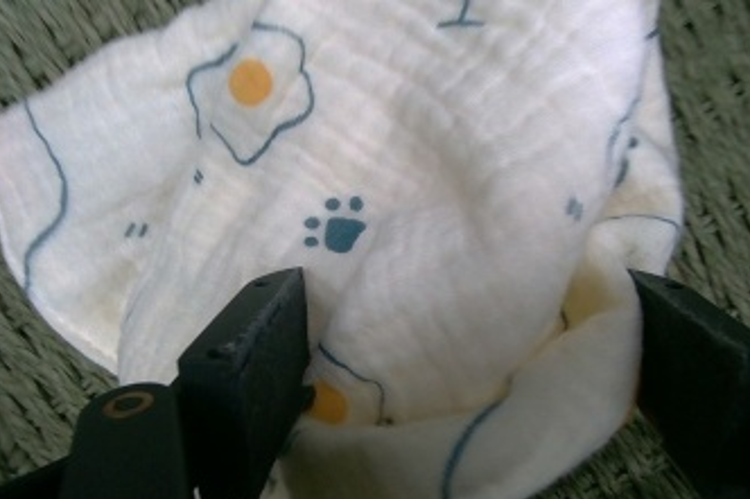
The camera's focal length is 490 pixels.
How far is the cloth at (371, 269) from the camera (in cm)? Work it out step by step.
Actual span ≈ 14.2 cm
Opposite edges: (12, 269), (660, 269)
Apparent span = 660 - 12 = 648 px
Distance = focal length × actual span / apparent span = 490 × 14.2 / 648 = 10.7 cm
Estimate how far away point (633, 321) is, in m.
0.092
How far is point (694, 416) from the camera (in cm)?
7.8
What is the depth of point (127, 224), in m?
0.113
